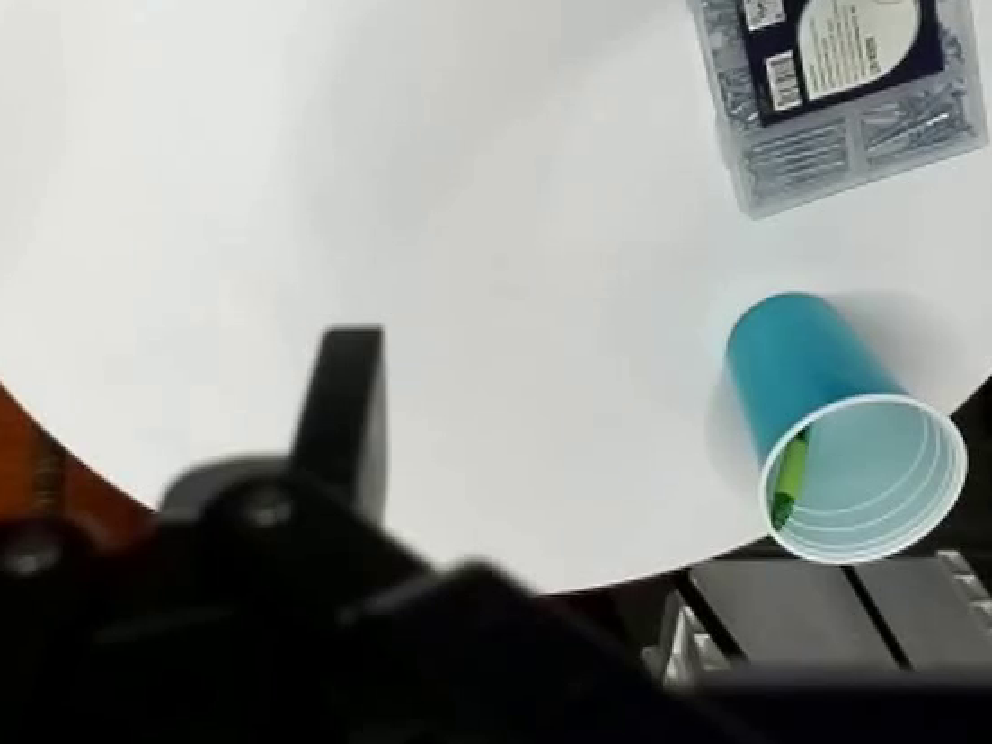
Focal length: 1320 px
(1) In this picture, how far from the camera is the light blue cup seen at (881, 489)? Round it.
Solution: 0.64 m
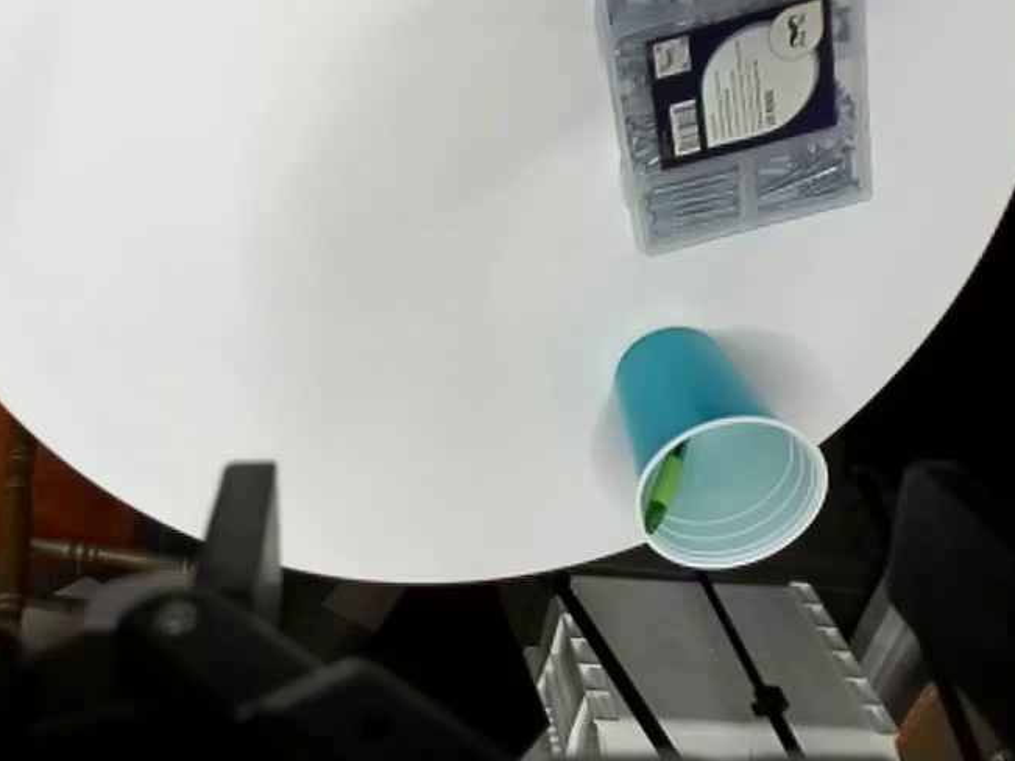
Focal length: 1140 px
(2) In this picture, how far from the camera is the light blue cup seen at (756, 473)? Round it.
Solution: 0.61 m
